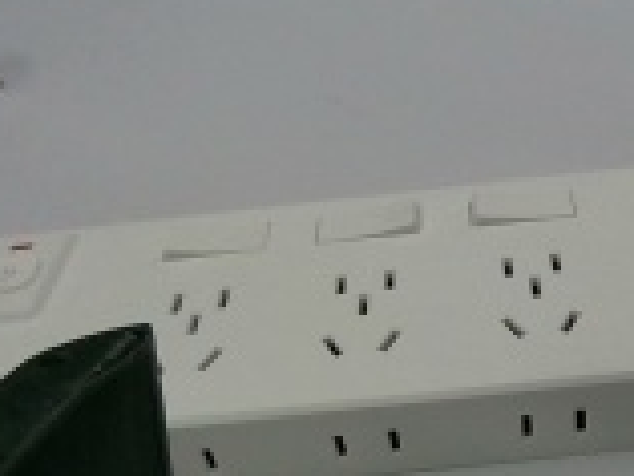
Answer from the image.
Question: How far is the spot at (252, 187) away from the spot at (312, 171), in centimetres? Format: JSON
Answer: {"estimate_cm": 2.2}

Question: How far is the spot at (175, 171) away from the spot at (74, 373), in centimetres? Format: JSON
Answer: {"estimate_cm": 27.0}

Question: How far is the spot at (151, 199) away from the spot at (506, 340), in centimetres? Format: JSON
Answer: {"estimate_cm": 17.2}

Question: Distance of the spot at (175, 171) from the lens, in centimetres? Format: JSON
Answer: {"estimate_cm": 35.0}

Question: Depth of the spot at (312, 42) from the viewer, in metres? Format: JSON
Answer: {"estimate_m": 0.426}

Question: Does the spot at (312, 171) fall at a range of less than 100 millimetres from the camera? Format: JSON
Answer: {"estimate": false}

